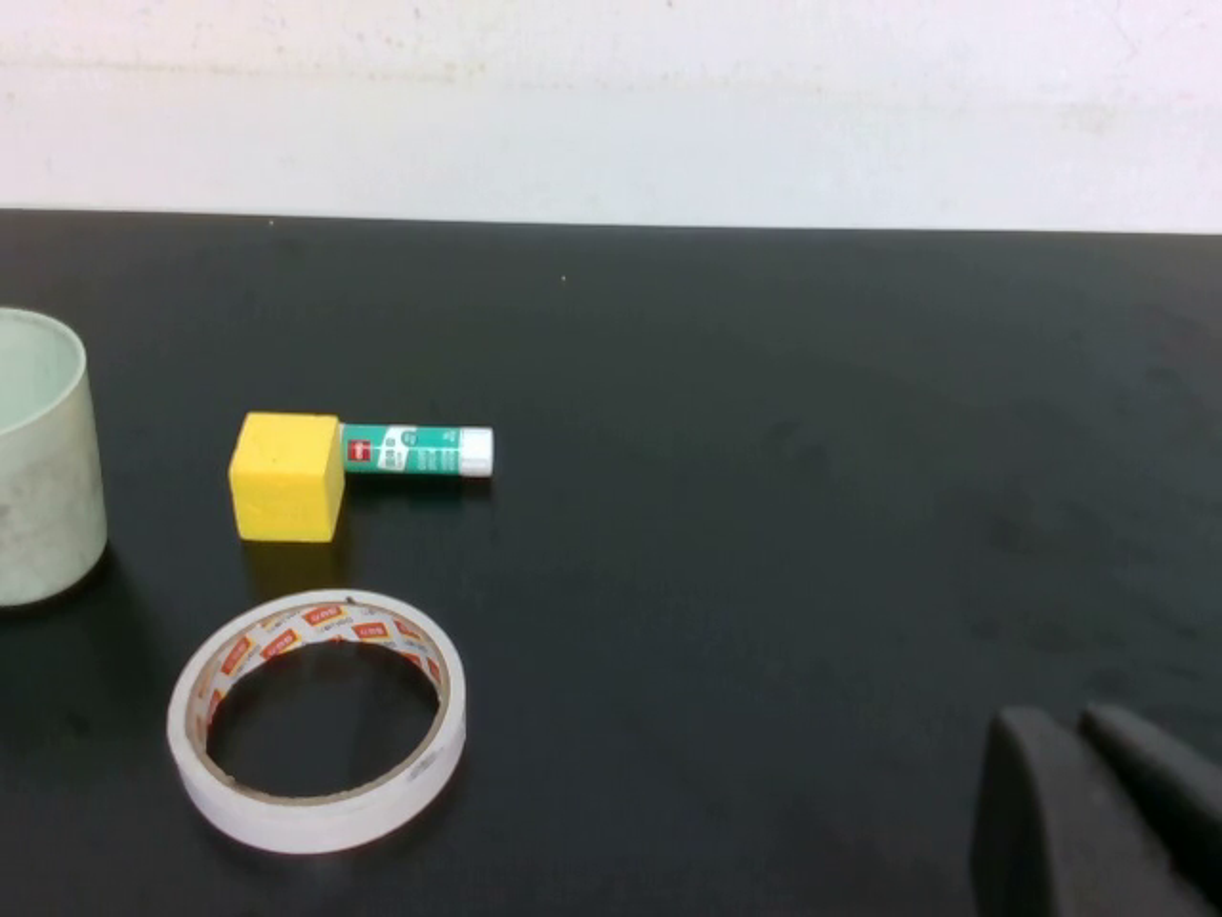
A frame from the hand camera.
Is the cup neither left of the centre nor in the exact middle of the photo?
No.

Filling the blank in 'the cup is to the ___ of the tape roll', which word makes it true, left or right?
Left.

